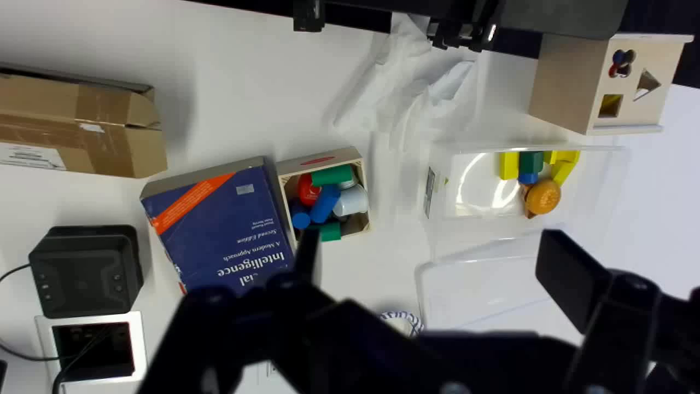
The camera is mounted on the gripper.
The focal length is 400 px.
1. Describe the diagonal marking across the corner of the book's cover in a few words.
An orange stripe
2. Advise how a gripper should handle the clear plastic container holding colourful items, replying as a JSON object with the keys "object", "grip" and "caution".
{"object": "clear plastic container", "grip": "hold gently by a side wall or rim", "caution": "keep it level so the items inside do not spill"}
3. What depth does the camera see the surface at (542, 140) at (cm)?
74
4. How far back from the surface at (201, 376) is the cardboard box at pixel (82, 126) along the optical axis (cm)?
41
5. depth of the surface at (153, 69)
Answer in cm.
57
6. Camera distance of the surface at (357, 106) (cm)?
63
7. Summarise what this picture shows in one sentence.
A white tabletop seen from above holds a cardboard box, a thick blue book, a small box and a clear container of colourful items, a wooden box with shaped holes and some black electronics, with dark gripper parts in the foreground.
